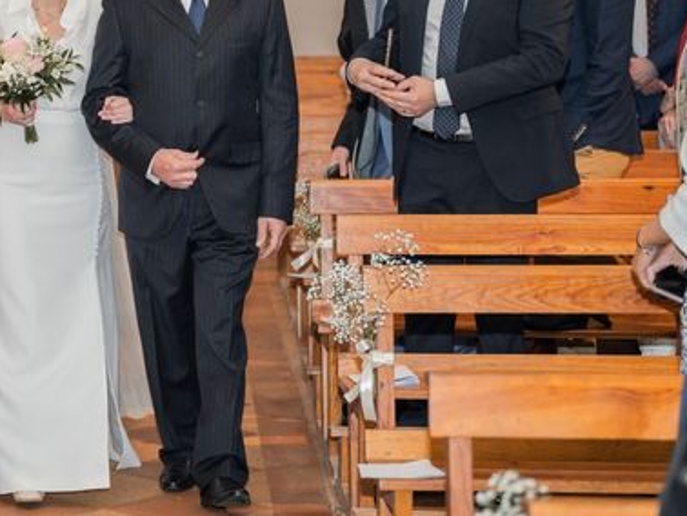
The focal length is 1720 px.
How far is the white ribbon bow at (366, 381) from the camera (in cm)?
463.7
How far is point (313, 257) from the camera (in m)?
6.383
